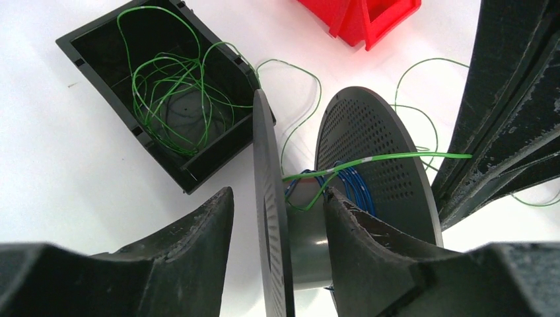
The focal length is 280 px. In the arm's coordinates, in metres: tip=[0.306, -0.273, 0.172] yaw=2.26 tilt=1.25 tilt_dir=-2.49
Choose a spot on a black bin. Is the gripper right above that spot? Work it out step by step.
Black bin: pixel (158, 36)
Where the gripper would land: (278, 193)
Gap right in the image ≈ -0.126 m
Gap up in the image ≈ 0.212 m
Image right, in the arm's axes = (cos(yaw), sin(yaw)) = (cos(2.26), sin(2.26)) = (-0.636, 0.772)
Image up, in the arm's axes = (-sin(yaw), cos(yaw)) = (-0.772, -0.636)
Move = gap right × image right + gap up × image up = -0.126 × (-0.636, 0.772) + 0.212 × (-0.772, -0.636) = (-0.084, -0.232) m
Goal = tip + move = (0.306, -0.273) + (-0.084, -0.232) = (0.222, -0.505) m
Distance to move = √((-0.084)² + (-0.232)²) = 0.247 m
Lined up (within 0.02 m)? 0.247 ≥ 0.02, so no
